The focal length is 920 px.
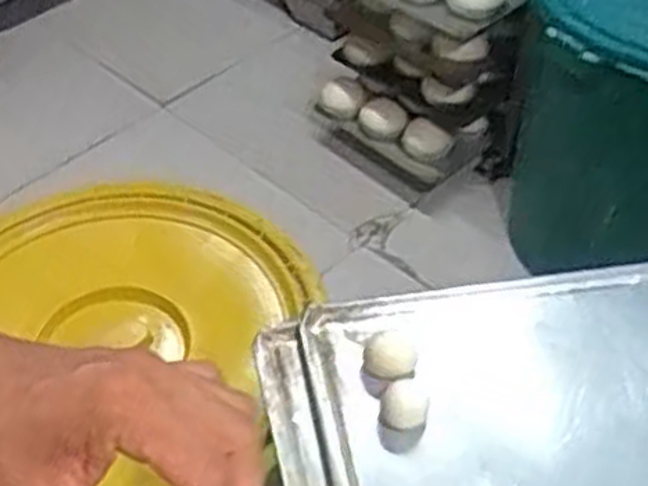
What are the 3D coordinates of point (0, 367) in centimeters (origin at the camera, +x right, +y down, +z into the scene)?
(-12.7, 4.9, 35.5)

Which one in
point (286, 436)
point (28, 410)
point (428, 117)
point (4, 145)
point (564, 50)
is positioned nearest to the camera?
point (28, 410)

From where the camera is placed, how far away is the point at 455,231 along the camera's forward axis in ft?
5.412

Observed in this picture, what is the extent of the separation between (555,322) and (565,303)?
1.6 cm

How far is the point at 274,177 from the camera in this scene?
192.6 centimetres

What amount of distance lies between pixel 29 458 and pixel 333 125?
1487 mm

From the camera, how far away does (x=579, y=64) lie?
129.6cm

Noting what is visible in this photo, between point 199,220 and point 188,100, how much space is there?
0.998 m

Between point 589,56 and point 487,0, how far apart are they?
0.923 ft

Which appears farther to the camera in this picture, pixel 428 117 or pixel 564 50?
pixel 428 117

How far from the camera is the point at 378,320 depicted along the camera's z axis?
1.700 feet

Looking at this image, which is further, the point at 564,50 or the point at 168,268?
the point at 564,50

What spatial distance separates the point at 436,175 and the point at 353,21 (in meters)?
0.321

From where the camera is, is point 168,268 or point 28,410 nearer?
point 28,410

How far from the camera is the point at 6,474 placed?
34.0 centimetres

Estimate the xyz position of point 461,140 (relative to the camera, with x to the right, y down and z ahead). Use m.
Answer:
(0.242, -0.181, 1.637)

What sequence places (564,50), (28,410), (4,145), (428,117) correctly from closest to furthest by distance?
(28,410) < (564,50) < (428,117) < (4,145)

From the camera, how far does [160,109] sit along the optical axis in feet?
6.231

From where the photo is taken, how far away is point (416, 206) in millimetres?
1712

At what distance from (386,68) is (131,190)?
2.442 ft

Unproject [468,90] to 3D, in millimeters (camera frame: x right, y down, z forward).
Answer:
(245, -259, 1576)

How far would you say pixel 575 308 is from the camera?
1.704 ft

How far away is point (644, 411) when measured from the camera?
0.476 metres
